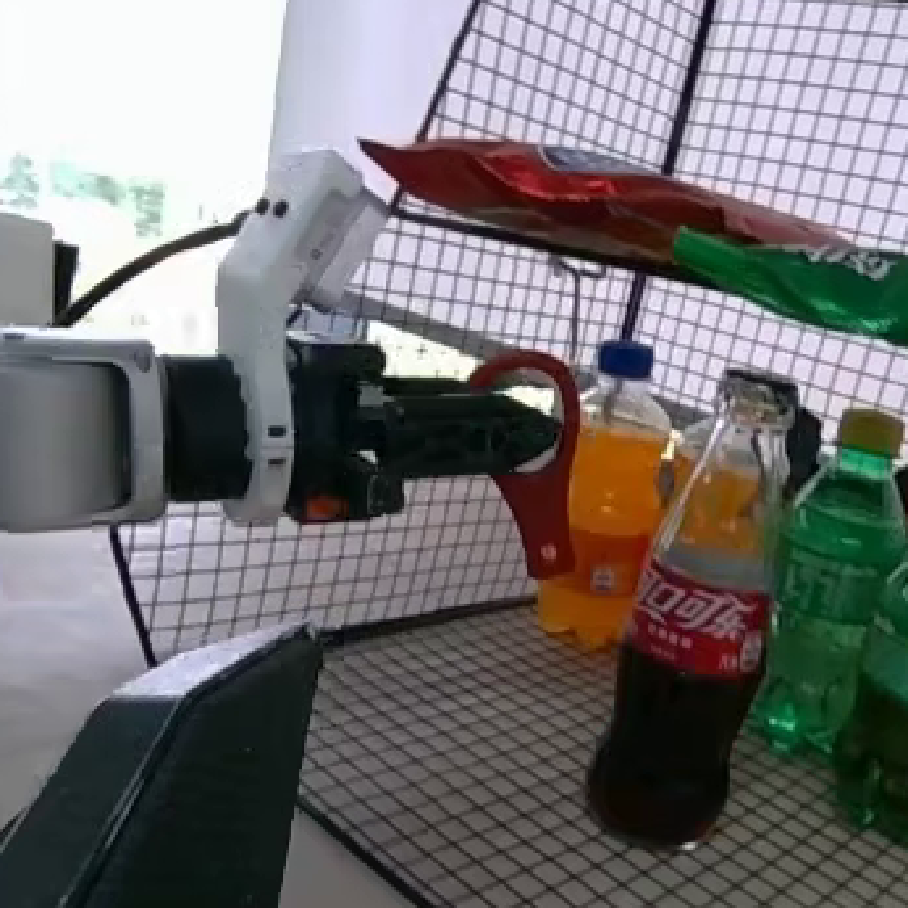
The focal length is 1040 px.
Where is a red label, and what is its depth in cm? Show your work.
Location: (704, 631)
Endpoints: (632, 604), (762, 645)
Size in pixels = sqrt((762 - 632)**2 + (645 - 604)**2) = 136 px
Real size ~ 4.8 cm
Distance = focal length * real size / size in pixels = 1040 * 4.8 / 136 = 36.7 cm
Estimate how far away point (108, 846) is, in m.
0.063
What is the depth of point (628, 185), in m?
0.342
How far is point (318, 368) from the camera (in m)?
0.344
